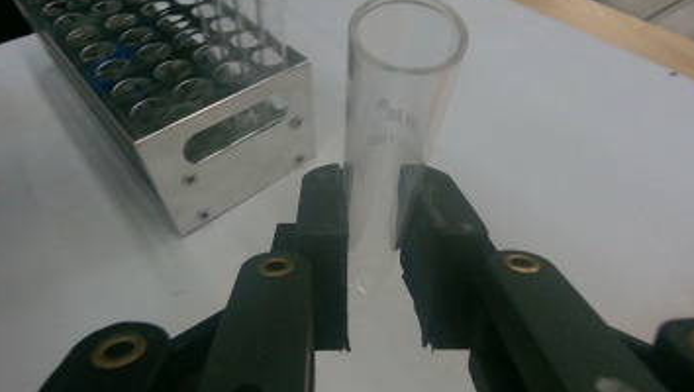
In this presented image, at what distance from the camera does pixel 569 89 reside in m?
0.329

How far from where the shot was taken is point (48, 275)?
234 mm

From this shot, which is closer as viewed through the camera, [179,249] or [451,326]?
[451,326]

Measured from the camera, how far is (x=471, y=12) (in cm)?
40.4

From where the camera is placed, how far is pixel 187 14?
0.264 m

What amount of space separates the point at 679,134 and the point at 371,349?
0.263m

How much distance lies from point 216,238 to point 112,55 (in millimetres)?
117

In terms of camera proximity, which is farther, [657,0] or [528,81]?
[657,0]

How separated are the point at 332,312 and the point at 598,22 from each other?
47.2cm

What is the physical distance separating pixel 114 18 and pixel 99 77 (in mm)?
59

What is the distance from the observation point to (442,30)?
0.071 meters

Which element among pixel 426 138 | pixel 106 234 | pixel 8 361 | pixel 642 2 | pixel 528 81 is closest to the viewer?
pixel 426 138

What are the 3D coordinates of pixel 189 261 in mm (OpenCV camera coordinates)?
(-89, 37, 238)

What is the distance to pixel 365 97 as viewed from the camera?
0.068 meters

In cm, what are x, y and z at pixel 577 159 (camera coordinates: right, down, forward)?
(15.2, -2.4, 28.2)

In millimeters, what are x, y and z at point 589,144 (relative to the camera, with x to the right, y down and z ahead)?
(165, -35, 291)

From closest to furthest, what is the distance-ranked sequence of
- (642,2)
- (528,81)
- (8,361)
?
(8,361) < (528,81) < (642,2)

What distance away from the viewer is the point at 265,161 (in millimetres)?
256

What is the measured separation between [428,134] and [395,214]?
0.068 ft

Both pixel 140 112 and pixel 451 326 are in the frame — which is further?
pixel 140 112

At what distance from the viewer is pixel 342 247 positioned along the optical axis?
0.078 metres

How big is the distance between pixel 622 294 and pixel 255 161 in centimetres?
21.1

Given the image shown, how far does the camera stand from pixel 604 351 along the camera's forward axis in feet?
0.179
